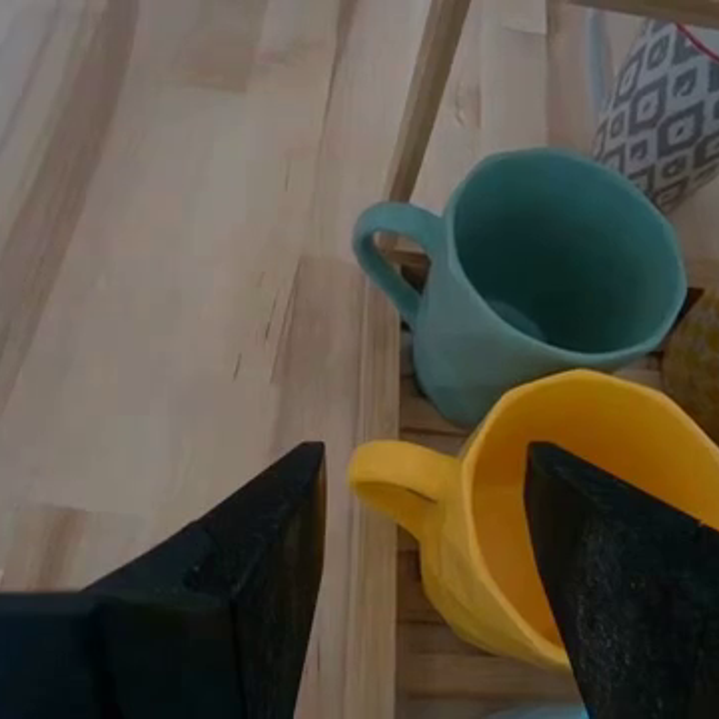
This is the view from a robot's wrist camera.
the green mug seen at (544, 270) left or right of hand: Right.
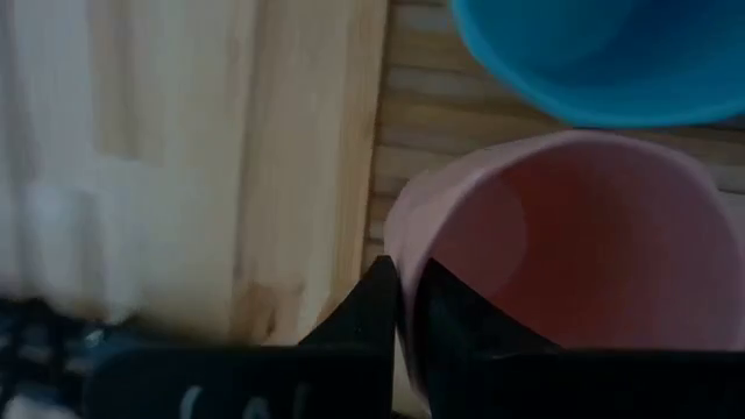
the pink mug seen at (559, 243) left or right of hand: Right.
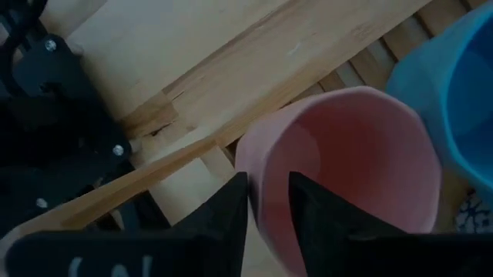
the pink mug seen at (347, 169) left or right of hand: Right.
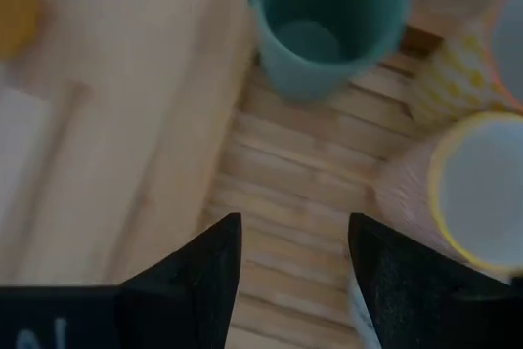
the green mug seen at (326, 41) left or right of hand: Right.
